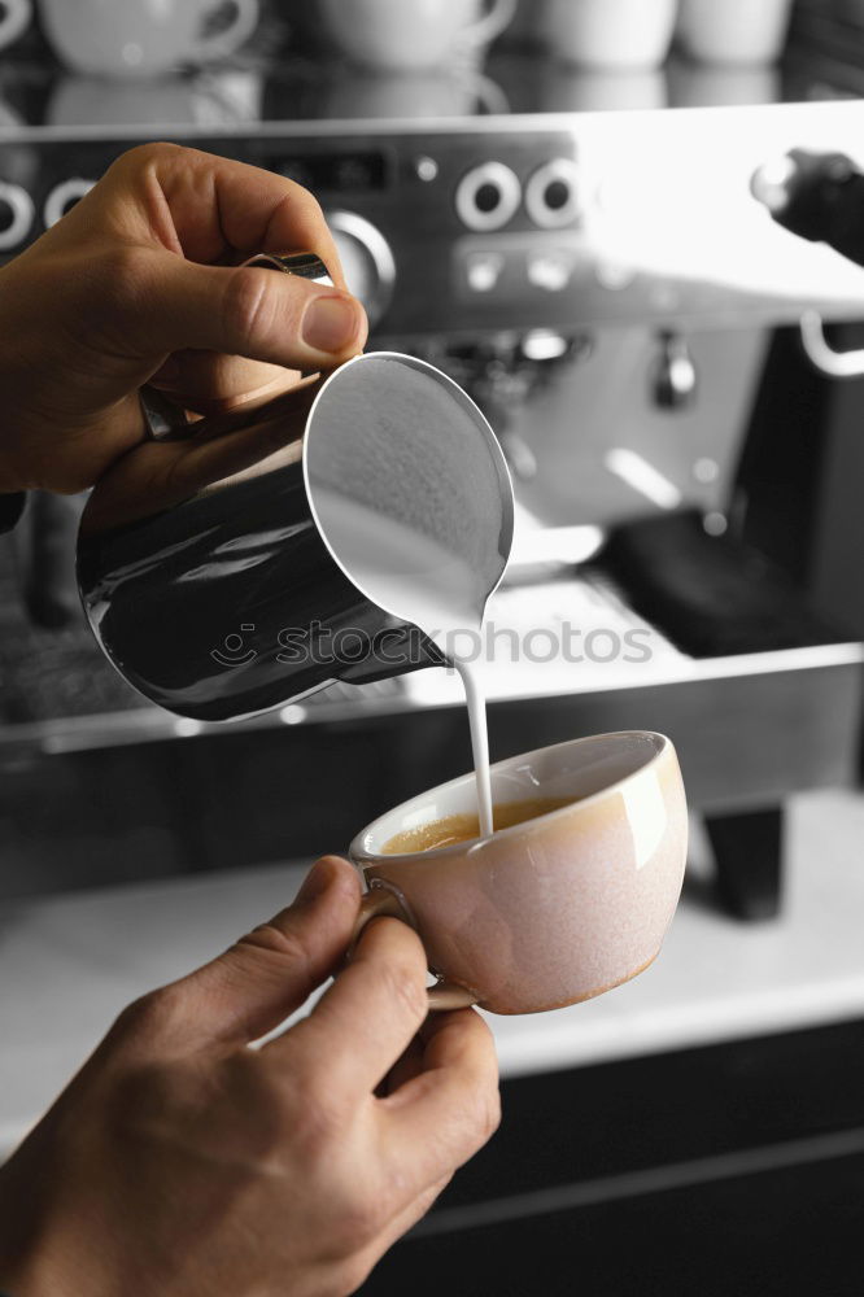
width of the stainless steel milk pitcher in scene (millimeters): 76
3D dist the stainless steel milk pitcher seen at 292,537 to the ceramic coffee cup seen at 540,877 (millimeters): 105
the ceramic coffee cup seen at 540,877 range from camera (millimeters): 576
